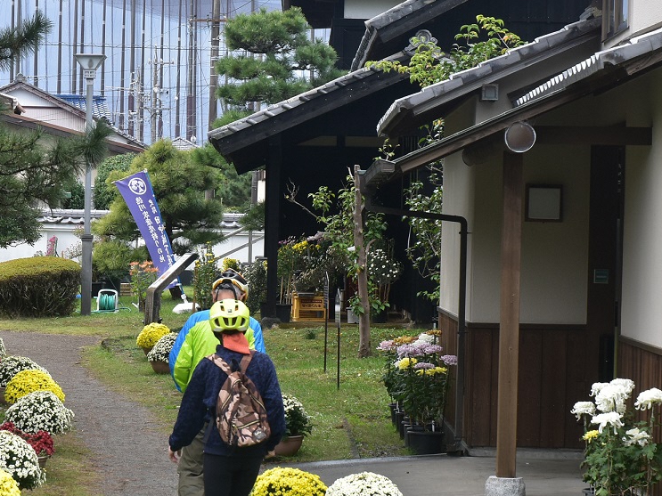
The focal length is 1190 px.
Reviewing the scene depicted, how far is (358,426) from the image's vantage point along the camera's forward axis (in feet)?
45.0

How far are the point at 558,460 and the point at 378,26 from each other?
832 centimetres

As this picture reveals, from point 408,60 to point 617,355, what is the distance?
889 cm

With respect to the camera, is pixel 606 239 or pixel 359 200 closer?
pixel 606 239

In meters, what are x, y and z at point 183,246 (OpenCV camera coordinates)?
(-4.20, -0.05, 33.68)

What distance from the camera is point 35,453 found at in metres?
9.79

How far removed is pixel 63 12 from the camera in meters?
64.7

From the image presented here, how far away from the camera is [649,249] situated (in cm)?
890

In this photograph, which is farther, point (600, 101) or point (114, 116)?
point (114, 116)

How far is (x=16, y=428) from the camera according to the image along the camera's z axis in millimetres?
11543

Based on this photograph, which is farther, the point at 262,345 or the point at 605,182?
the point at 605,182

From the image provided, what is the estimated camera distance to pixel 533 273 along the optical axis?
1091 centimetres

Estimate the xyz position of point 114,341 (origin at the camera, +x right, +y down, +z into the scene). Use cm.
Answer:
(-415, 179, 2264)

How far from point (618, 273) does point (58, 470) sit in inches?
218

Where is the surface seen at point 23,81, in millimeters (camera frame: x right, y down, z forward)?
(-13567, -7356, 52337)

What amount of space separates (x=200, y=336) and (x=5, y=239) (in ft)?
99.7

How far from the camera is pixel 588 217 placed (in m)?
10.8

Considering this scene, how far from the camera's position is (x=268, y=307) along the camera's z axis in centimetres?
2207

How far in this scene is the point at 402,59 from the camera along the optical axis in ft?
58.1

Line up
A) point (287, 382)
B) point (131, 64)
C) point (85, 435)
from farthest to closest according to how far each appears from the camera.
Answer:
point (131, 64)
point (287, 382)
point (85, 435)

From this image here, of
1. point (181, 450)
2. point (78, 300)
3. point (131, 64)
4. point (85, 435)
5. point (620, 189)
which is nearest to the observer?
point (181, 450)

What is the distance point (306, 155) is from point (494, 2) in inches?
228

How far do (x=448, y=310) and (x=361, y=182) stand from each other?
266 cm
